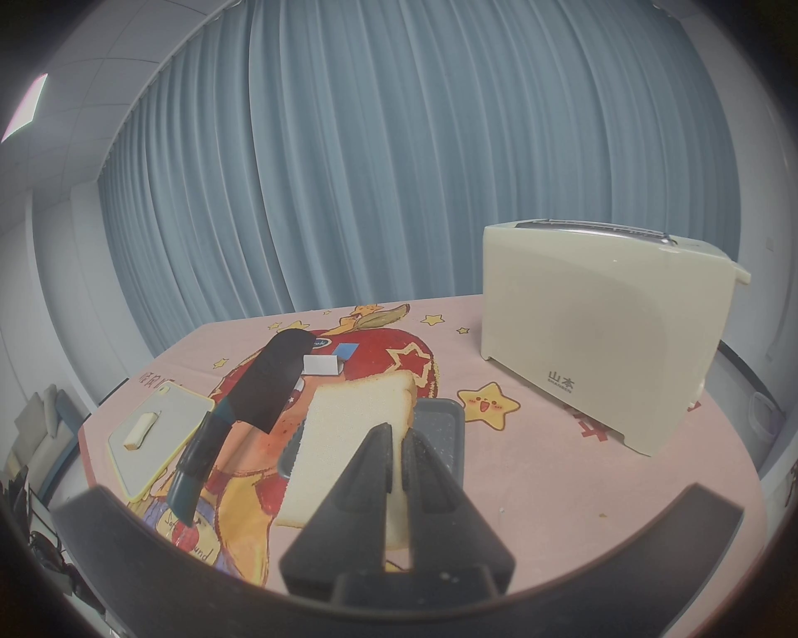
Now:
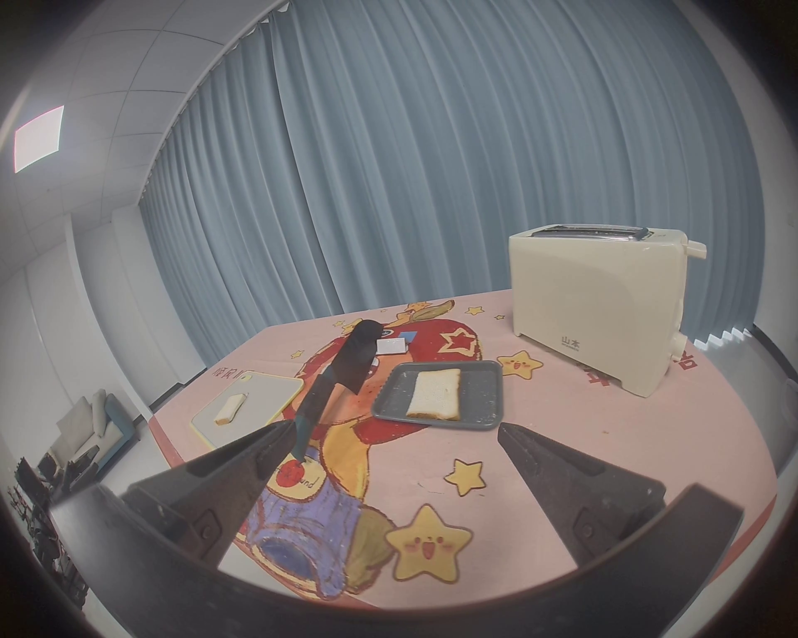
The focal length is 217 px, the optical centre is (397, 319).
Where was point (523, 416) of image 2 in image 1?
[489, 494]
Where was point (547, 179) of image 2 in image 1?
[523, 180]
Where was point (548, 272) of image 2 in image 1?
[539, 279]
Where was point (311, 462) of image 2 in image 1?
[205, 525]
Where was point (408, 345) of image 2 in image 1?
[343, 364]
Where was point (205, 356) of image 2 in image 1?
[154, 349]
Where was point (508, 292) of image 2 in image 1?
[477, 298]
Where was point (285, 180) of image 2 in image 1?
[241, 160]
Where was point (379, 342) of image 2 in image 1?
[307, 358]
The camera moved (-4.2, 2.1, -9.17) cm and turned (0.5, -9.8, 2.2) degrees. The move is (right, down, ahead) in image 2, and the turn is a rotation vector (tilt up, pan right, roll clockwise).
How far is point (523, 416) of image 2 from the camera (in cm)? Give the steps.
Same point in image 1: (489, 494)
Lens distortion: too large to triangulate
Depth ≈ 20.2 cm
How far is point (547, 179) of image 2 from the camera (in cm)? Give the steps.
Same point in image 1: (523, 180)
Lens distortion: too large to triangulate
Depth ≈ 72.5 cm
